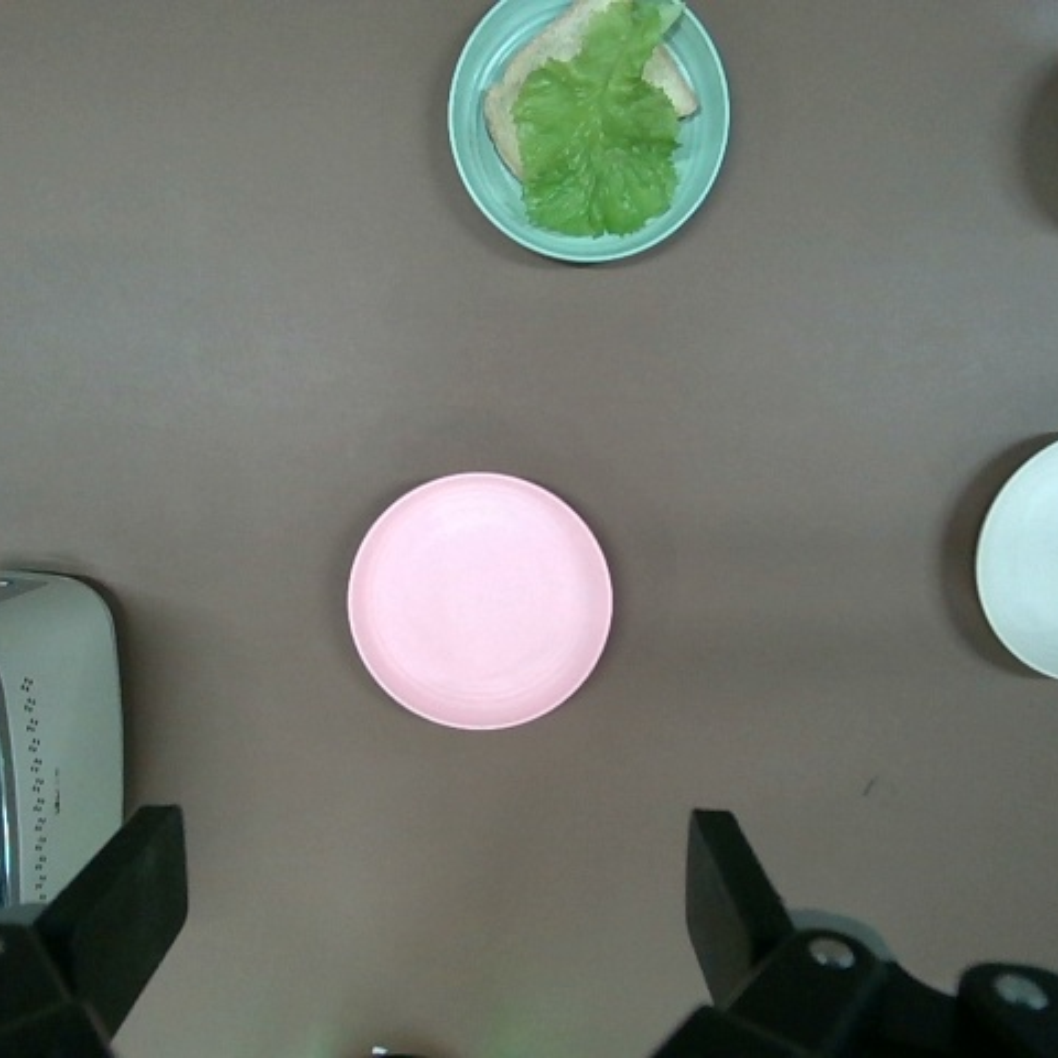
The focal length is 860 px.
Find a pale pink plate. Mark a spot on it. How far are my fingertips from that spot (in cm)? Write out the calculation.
Where the fingertips would meet: pixel (436, 861), depth: about 16.4 cm
Pale pink plate: pixel (483, 600), depth: about 65.6 cm
Ahead = object depth - fingertip depth = 65.6 - 16.4 = 49.2 cm
Right of the fingertips: about 0.6 cm
Down from the fingertips: about -1.5 cm
Distance = sqrt(ahead^2 + right^2 + down^2) = sqrt(49.2^2 + 0.6^2 + (-1.5)^2) = 49.2 cm
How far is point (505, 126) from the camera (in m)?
0.603
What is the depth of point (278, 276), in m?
0.633
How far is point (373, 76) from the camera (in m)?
0.618
